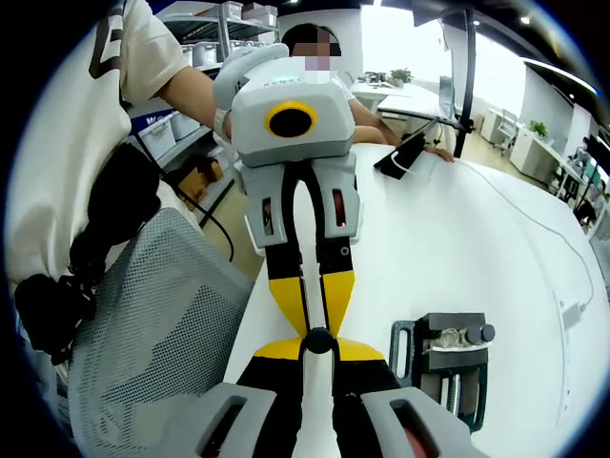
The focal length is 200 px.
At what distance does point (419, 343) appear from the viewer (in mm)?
177

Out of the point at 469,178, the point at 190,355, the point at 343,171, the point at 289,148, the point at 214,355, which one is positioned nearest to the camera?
the point at 289,148

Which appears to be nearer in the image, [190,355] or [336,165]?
[336,165]

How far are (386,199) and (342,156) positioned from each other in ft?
0.82

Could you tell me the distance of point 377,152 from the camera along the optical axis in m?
0.49

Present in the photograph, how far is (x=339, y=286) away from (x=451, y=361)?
145 millimetres

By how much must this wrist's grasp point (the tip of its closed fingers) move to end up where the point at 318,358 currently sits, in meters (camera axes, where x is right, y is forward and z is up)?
(0.001, 0.072, -0.066)

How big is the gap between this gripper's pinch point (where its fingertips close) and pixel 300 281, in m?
0.04

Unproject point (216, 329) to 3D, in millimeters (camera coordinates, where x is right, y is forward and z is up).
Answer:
(-130, 229, -116)

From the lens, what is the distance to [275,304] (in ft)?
0.81

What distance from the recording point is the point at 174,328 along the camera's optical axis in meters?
0.18

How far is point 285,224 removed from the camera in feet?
0.44

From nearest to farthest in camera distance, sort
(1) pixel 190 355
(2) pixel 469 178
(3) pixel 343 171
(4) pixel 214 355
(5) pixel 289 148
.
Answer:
(5) pixel 289 148
(3) pixel 343 171
(1) pixel 190 355
(4) pixel 214 355
(2) pixel 469 178

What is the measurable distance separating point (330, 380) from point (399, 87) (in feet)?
10.77

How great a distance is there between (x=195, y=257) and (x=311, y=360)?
0.18 metres

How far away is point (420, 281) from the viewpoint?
246 mm

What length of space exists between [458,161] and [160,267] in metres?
0.73

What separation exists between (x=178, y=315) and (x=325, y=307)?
19.0 centimetres

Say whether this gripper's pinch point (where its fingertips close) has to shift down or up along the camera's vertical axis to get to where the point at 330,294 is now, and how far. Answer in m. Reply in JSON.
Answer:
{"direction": "up", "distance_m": 0.028}

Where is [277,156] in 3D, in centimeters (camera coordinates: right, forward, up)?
(-2.4, 12.5, 5.7)

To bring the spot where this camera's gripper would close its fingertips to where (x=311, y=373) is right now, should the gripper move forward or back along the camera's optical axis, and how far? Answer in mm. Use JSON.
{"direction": "forward", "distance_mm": 61}

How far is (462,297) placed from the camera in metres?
0.22

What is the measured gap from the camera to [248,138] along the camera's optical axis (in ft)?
0.33

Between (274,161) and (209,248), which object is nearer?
(274,161)

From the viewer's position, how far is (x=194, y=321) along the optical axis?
0.684ft

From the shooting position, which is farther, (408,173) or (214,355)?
(408,173)

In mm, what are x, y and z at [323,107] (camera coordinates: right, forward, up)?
(5, 86, 68)
